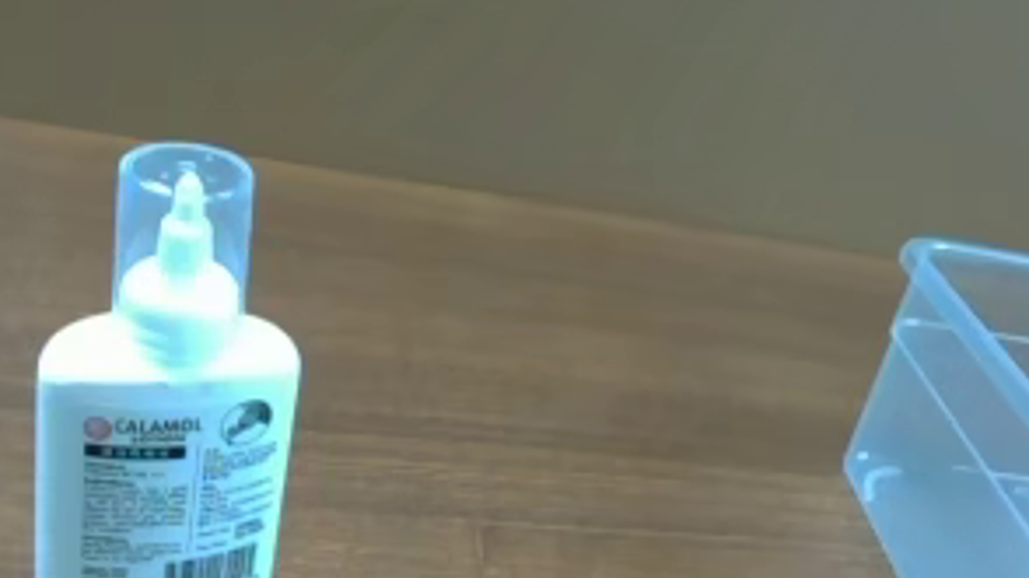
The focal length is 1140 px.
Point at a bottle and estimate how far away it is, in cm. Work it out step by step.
Pixel: (166, 373)
Edges: (36, 402), (295, 402)
Apparent size = 295 − 36 = 259 px
True size ≈ 6.0 cm
Depth = focal length × true size ÷ apparent size = 1140 × 6.0 ÷ 259 = 26.4 cm
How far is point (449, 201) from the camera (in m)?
0.616
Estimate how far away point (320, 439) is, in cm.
41.3
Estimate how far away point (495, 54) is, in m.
0.595
